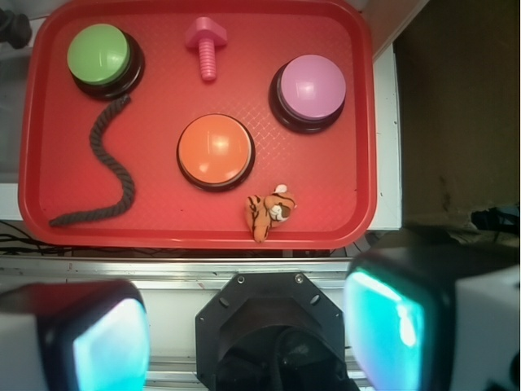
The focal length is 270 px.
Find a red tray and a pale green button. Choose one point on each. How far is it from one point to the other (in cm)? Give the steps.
Red tray: pixel (326, 204), depth ≈ 31.2 cm
Pale green button: pixel (101, 58), depth ≈ 28.4 cm
Gap in the image plane ≈ 30.1 cm
Depth gap = 31.2 - 28.4 = 2.8 cm
Straight-line distance = sqrt(gap in the image plane^2 + depth gap^2) = sqrt(30.1^2 + 2.8^2) = 30.2 cm
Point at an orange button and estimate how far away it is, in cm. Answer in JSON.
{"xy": [215, 150], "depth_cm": 28.6}
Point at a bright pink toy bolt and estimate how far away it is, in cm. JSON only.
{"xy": [207, 47], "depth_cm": 30.5}
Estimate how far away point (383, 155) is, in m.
0.323
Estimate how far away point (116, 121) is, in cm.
31.5
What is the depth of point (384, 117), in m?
0.326
